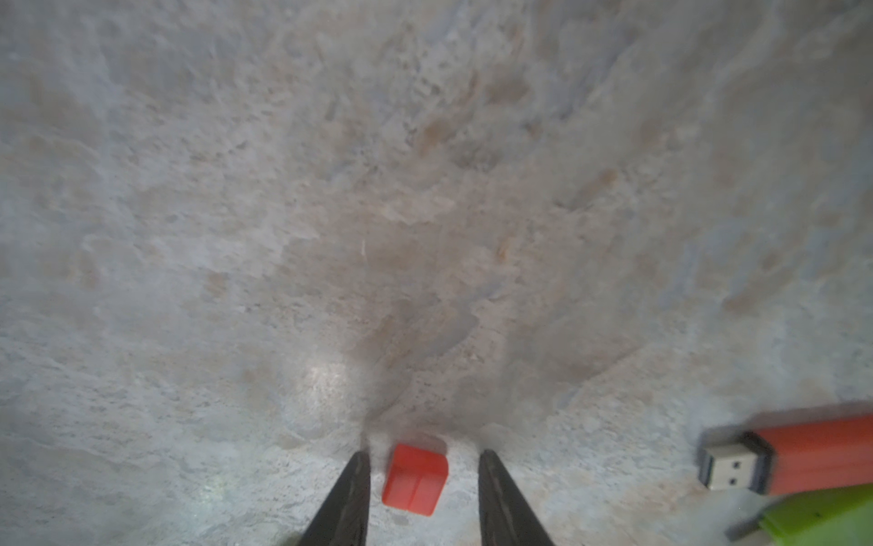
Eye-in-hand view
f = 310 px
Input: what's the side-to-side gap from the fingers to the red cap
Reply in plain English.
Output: 0.003 metres left, roughly.
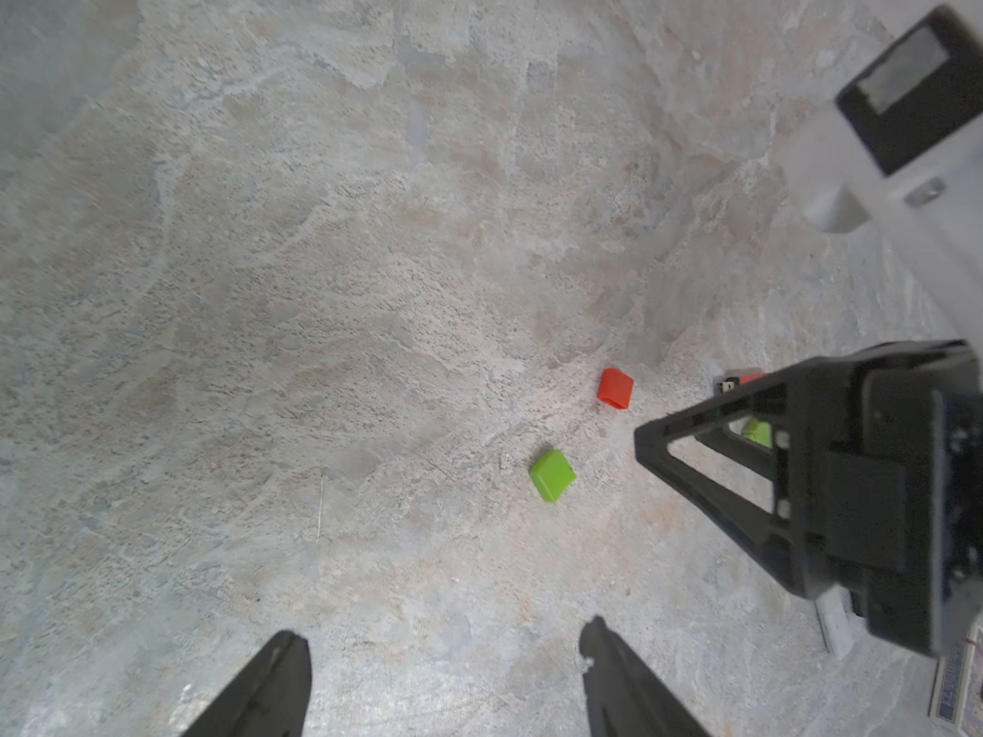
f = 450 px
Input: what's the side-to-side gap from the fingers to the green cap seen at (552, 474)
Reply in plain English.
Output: 0.048 metres right, roughly.
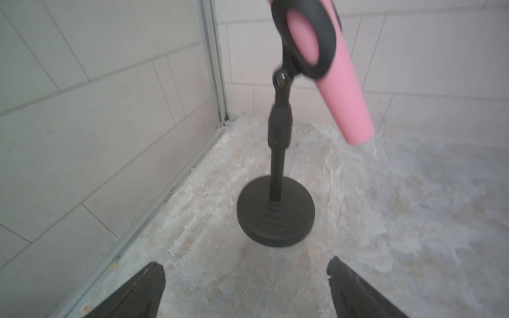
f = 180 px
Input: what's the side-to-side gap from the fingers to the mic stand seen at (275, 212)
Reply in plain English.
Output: 0.037 metres right, roughly.
